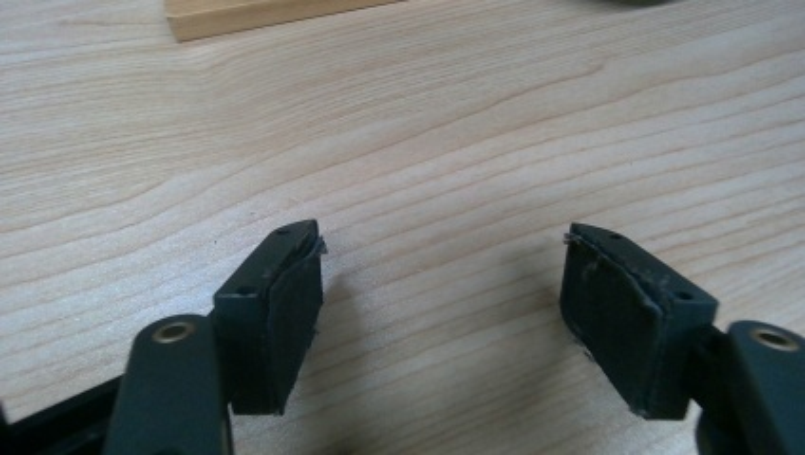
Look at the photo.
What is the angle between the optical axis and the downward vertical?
28°
